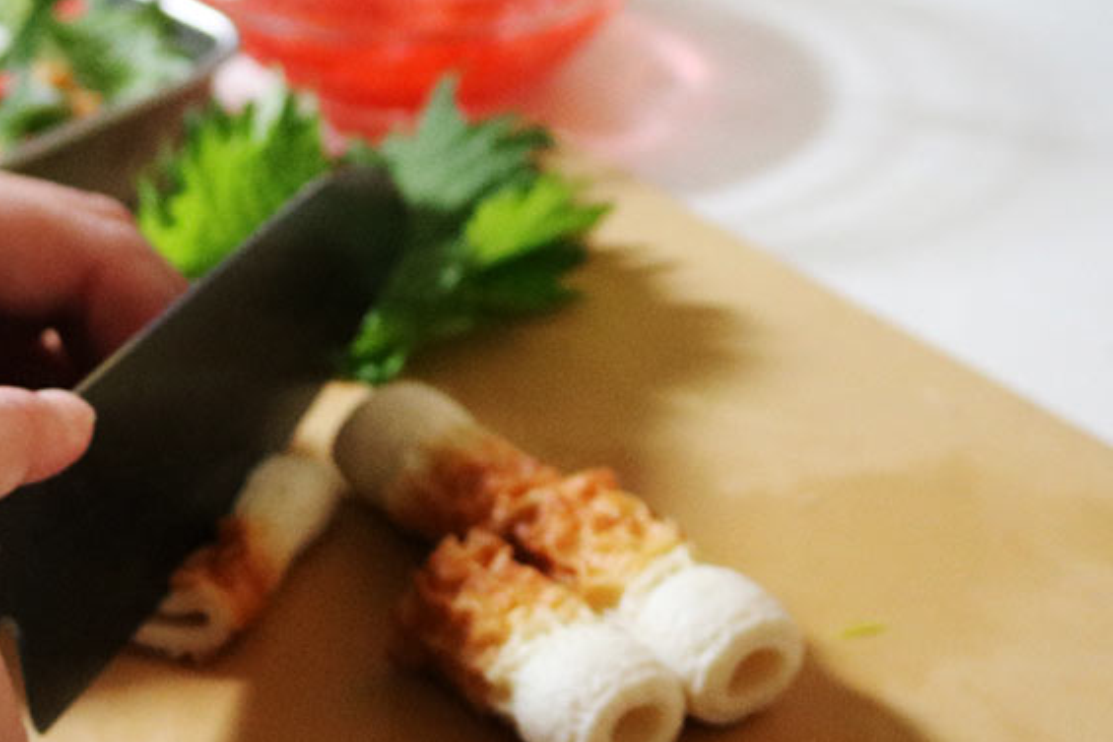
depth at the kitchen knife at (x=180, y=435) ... 66 cm
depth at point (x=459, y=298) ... 74 cm
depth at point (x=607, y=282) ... 76 cm
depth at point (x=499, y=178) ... 76 cm
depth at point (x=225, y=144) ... 76 cm
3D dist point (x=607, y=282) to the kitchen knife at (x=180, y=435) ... 15 cm
